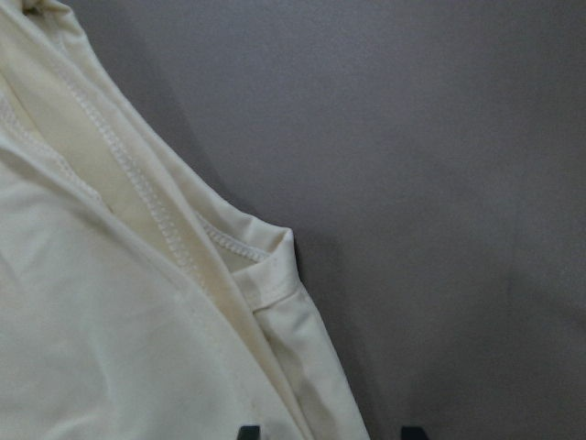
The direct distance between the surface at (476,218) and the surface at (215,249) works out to one hundred two millimetres.
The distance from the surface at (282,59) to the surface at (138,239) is ninety-eight millimetres.
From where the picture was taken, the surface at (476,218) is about one hundred sixty millimetres away.
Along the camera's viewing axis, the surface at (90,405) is one hundred seventy-one millimetres out.
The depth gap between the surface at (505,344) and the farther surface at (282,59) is thirty millimetres.
